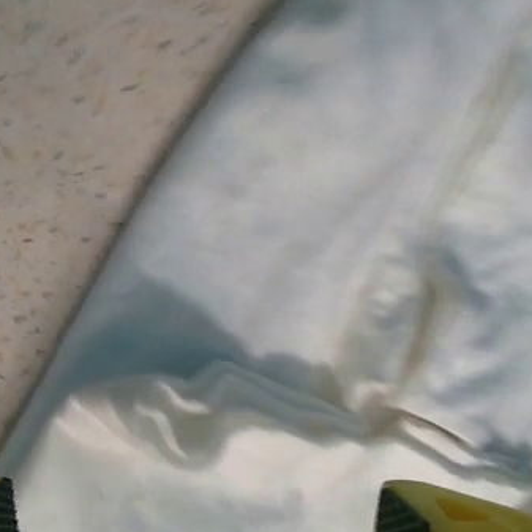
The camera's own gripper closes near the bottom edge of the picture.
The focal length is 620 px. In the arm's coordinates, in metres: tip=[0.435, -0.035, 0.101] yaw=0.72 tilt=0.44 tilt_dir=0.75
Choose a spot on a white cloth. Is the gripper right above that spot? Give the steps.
White cloth: pixel (420, 213)
Where the gripper would land: (48, 273)
Error right in the picture ≈ 0.130 m
Error up in the picture ≈ -0.001 m
Picture right, in the arm's axes = (cos(yaw), sin(yaw)) = (cos(0.72), sin(0.72)) = (0.752, 0.659)
Picture up, in the arm's axes = (-sin(yaw), cos(yaw)) = (-0.659, 0.752)
Move = error right * picture right + error up * picture up = 0.130 * (0.752, 0.659) + (-0.001) * (-0.659, 0.752) = (0.098, 0.085) m
New position = tip + move = (0.435, -0.035) + (0.098, 0.085) = (0.533, 0.050) m
Length of the move = sqrt(0.098^2 + 0.085^2) = 0.130 m
Lined up (within 0.02 m)? 0.130 >= 0.02, so no
